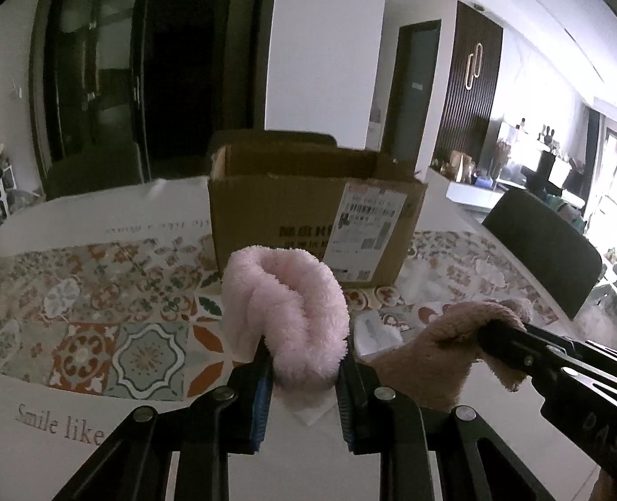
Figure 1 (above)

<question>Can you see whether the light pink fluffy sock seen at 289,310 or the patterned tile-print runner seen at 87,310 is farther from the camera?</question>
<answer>The patterned tile-print runner is deeper.</answer>
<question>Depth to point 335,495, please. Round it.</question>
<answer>That's 6 inches.</answer>
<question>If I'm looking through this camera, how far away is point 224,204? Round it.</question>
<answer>Depth: 10 inches.</answer>
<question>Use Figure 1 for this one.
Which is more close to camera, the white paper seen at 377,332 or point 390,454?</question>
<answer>It looks like point 390,454 is nearer.</answer>
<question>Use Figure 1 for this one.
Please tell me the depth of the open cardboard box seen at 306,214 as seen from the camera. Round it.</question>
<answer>Close to 11 inches.</answer>
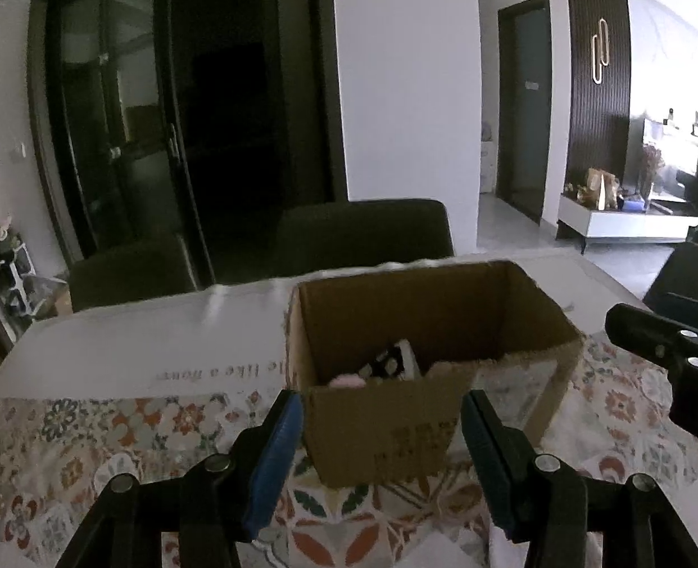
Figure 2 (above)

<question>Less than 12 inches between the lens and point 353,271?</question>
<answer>No</answer>
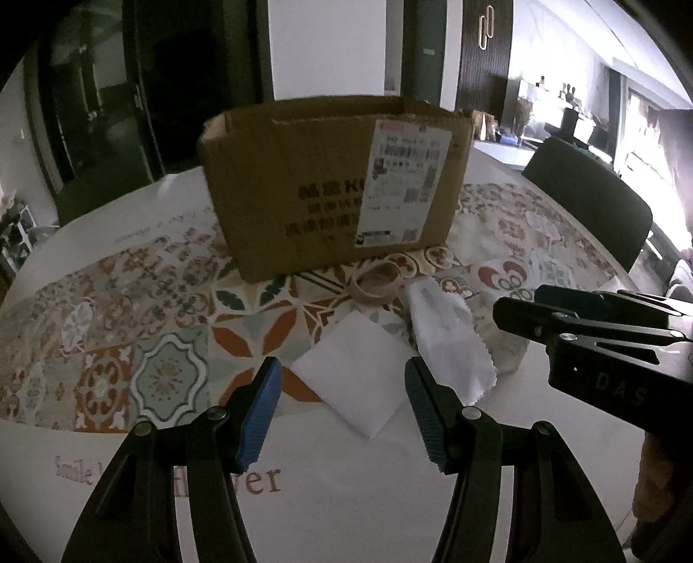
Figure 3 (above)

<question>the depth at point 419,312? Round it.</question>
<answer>I'd estimate 8 inches.</answer>
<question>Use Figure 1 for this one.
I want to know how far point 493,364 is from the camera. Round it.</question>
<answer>4 inches.</answer>
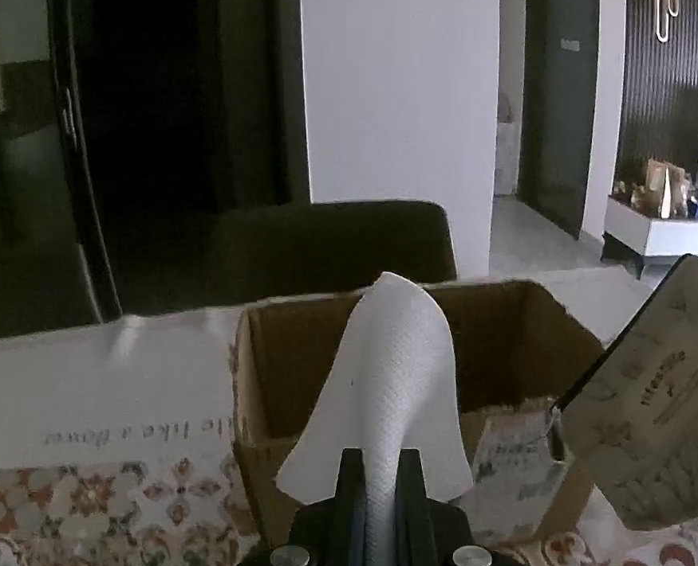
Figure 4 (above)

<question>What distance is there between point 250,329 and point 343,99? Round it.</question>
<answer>approx 46 inches</answer>
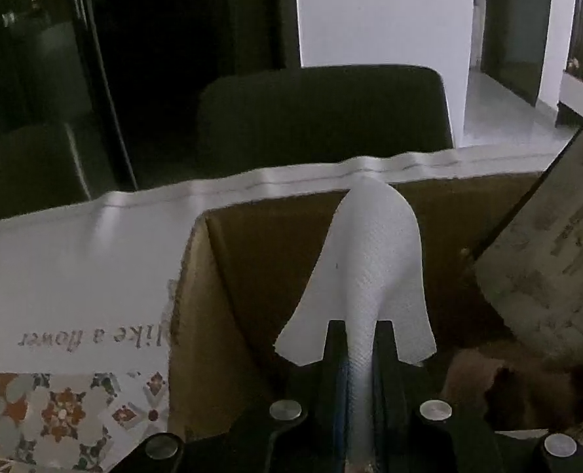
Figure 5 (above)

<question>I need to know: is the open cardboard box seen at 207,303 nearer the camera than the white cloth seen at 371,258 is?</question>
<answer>No</answer>
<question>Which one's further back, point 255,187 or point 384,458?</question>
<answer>Point 255,187, it's more distant.</answer>
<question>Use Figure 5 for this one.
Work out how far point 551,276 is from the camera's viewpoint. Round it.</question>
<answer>That's 5 inches.</answer>
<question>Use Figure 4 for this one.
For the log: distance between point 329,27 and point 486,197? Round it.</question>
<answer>The distance is about 29 inches.</answer>
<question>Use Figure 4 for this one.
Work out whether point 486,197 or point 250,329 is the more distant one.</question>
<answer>Point 486,197 is further away.</answer>
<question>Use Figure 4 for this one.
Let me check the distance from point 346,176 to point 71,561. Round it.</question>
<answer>The distance is about 52 inches.</answer>
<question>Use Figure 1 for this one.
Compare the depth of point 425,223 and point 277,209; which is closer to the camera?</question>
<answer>Point 277,209.</answer>
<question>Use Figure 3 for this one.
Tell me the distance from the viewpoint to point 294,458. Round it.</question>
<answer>6 inches.</answer>
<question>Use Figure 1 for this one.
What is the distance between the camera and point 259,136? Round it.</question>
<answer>The camera is 27 inches from point 259,136.</answer>
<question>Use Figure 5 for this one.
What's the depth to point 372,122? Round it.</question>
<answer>Looks like 21 inches.</answer>
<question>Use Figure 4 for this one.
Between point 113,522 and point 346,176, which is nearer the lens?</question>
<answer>Point 113,522 is closer.</answer>
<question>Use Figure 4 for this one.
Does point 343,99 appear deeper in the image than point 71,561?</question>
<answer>Yes</answer>
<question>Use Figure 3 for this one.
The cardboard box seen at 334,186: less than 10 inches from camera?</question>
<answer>Yes</answer>
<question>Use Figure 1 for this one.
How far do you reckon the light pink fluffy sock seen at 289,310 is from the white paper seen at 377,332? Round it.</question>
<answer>My estimate is 8 inches.</answer>
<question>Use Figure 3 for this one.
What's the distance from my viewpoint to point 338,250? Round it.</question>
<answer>Approximately 10 inches.</answer>
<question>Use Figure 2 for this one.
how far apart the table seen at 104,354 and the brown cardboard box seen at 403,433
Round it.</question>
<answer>About 23 inches, straight-line.</answer>
